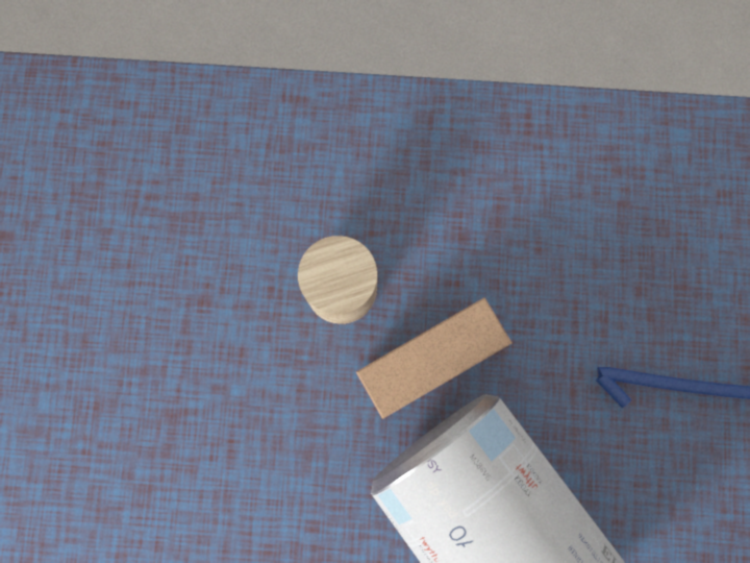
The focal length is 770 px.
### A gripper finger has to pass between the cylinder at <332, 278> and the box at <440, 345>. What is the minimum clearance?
1.0 inches

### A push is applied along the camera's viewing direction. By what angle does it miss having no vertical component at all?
81°

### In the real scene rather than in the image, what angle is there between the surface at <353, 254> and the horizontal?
0°

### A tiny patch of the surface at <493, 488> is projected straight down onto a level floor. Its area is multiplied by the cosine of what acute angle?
11°

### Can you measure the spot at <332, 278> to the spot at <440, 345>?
2.4 inches

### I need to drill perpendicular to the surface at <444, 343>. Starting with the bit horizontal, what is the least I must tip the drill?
90°

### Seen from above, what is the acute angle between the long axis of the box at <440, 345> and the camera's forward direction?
61°

